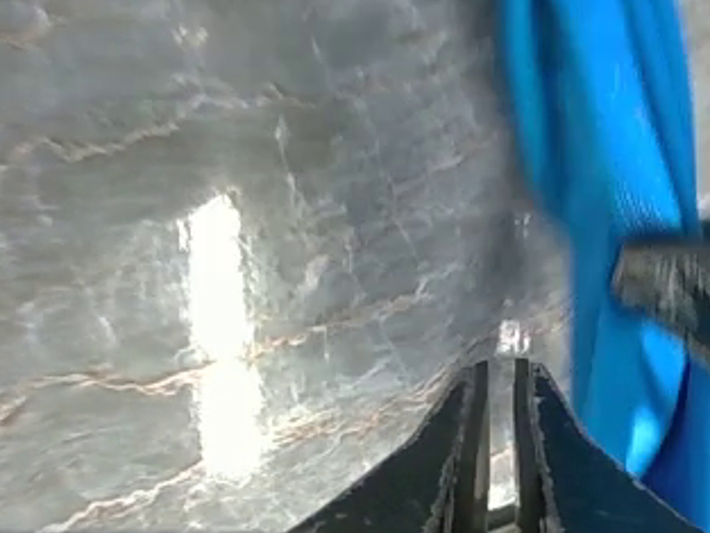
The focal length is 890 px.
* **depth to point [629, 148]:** 19.4 cm
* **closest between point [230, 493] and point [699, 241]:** Point [699, 241]
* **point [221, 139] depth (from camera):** 20.8 cm
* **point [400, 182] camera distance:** 23.0 cm
